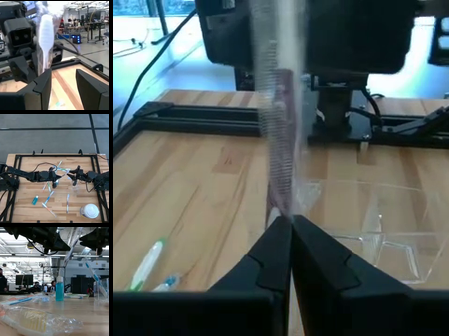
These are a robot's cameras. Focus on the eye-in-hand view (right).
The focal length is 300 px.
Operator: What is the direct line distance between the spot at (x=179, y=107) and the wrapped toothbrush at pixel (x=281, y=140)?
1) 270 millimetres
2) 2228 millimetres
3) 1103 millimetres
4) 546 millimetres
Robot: 4)
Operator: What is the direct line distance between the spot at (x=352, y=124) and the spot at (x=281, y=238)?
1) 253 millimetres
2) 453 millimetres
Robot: 2)
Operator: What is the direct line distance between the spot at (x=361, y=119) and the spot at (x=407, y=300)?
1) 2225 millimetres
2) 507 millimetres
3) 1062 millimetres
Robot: 2)
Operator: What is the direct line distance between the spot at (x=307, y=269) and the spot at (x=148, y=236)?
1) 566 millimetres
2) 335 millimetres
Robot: 2)
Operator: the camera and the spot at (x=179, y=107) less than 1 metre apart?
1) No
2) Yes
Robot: 2)
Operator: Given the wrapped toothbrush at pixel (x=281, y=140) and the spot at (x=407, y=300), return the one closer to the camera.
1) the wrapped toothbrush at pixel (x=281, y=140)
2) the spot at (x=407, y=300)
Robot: 2)
